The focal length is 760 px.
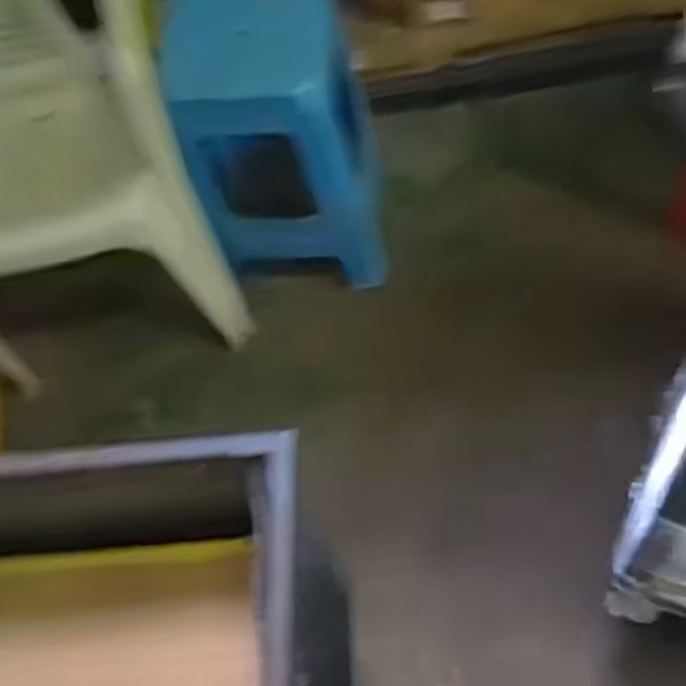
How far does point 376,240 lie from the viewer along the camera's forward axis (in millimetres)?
1559

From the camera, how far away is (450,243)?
1.617 m

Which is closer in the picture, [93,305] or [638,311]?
[638,311]

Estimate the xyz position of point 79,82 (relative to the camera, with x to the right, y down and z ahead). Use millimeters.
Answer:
(-452, -443, 1631)

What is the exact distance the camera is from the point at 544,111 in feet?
5.181

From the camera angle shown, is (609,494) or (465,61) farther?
(465,61)

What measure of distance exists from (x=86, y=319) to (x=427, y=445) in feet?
2.848

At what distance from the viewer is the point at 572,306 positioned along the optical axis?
155.4 cm

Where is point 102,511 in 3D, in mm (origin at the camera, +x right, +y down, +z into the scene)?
(-358, 268, 1219)

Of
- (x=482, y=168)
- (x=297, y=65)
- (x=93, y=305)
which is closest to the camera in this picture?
(x=297, y=65)

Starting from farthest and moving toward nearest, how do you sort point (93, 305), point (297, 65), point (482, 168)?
point (93, 305), point (482, 168), point (297, 65)

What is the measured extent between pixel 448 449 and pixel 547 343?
30.1 centimetres

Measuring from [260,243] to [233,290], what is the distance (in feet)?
0.372

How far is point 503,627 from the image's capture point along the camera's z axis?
4.710 feet

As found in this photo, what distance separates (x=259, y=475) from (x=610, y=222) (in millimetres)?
1037

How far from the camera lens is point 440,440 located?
5.124ft

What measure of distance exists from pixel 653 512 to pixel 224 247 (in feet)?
3.217

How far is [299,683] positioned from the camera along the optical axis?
72.4 cm

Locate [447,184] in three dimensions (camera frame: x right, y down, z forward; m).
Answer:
(0.228, -0.304, 1.634)

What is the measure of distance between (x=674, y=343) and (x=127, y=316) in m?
1.282

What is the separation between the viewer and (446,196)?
1634mm

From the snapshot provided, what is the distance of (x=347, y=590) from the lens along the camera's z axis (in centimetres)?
105.7
